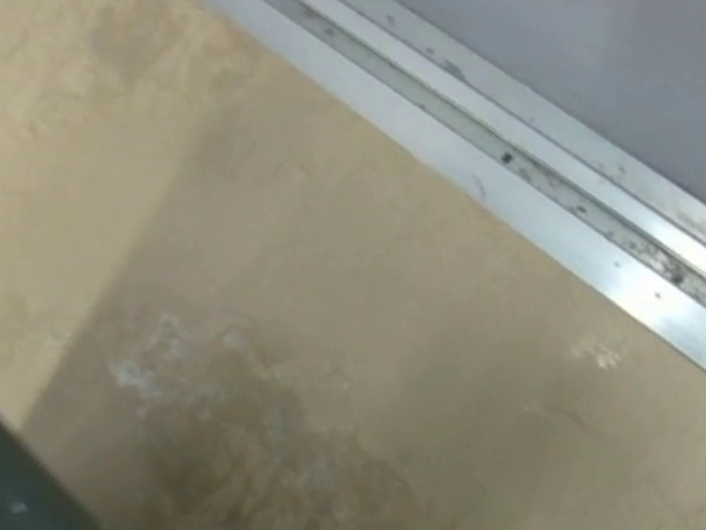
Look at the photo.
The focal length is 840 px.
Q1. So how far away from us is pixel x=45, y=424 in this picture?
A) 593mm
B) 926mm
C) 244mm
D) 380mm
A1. D) 380mm

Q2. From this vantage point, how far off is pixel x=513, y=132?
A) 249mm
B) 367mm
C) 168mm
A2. B) 367mm

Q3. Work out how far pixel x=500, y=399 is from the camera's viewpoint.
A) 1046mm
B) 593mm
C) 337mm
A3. C) 337mm

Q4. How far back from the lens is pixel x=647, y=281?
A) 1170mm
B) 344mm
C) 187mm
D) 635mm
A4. B) 344mm

